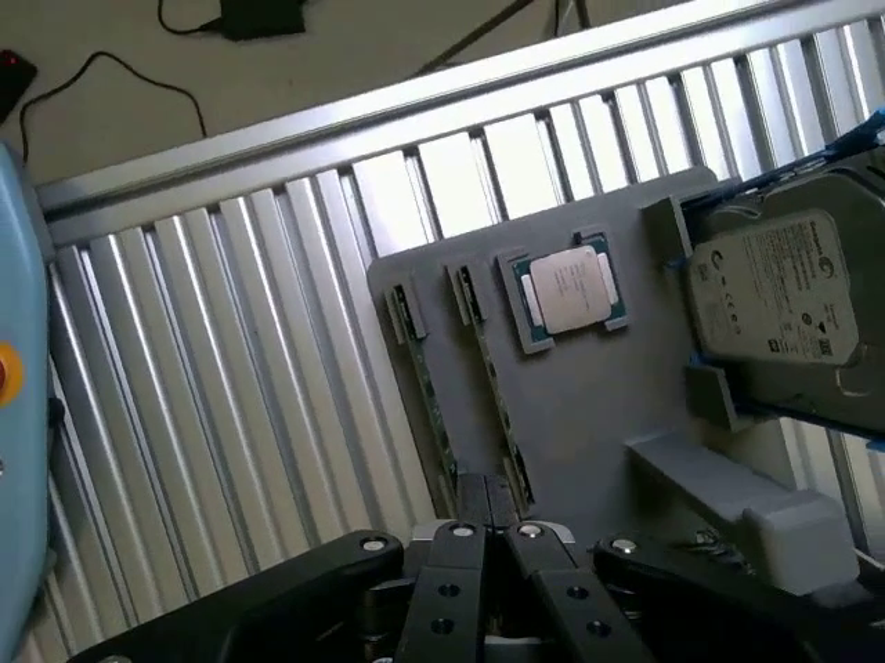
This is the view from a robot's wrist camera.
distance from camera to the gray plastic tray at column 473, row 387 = 32cm
